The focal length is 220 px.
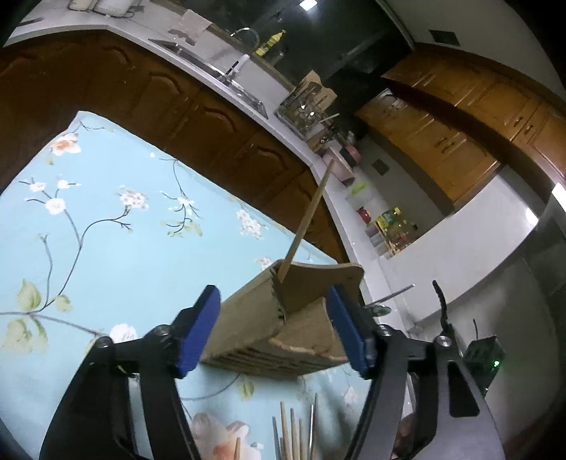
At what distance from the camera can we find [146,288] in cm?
21.8

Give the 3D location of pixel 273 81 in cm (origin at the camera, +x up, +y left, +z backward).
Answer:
(105.9, -1.1, -127.5)

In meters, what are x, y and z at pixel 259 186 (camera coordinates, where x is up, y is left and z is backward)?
(0.272, 0.074, -1.269)

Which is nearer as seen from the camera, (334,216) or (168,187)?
(168,187)

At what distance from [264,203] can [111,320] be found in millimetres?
1233

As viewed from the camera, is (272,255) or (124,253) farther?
(272,255)

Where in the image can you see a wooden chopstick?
(308,219)

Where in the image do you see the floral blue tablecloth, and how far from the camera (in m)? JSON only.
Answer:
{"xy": [106, 248], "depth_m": 0.201}

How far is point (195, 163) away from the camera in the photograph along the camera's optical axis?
1.11 m

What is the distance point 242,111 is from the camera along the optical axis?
94.2 cm

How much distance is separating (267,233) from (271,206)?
2.807ft

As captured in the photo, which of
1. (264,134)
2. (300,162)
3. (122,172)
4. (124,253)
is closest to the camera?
(124,253)

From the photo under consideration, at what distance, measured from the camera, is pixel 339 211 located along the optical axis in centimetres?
92.8

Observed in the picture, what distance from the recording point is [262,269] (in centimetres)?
39.7

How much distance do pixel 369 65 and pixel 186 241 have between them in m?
1.96

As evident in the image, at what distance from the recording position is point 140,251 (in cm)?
23.8

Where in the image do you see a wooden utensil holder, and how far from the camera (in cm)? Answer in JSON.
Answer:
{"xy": [283, 326], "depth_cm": 14.9}

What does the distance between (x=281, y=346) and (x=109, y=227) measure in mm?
239

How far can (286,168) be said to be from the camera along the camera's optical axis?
120.3cm

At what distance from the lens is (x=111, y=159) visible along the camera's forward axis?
0.865 feet
